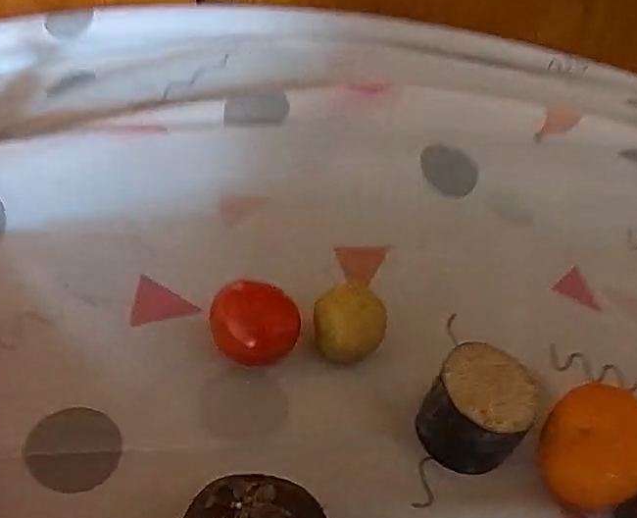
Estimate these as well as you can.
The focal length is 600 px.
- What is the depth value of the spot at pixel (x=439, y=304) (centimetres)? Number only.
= 23.2
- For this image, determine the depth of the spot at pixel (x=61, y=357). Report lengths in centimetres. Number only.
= 18.3
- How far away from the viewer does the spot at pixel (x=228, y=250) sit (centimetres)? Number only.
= 23.3
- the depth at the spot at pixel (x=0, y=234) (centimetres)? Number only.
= 21.8
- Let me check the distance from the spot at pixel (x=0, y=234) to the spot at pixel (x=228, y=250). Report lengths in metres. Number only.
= 0.093
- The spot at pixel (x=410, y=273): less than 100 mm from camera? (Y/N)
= N
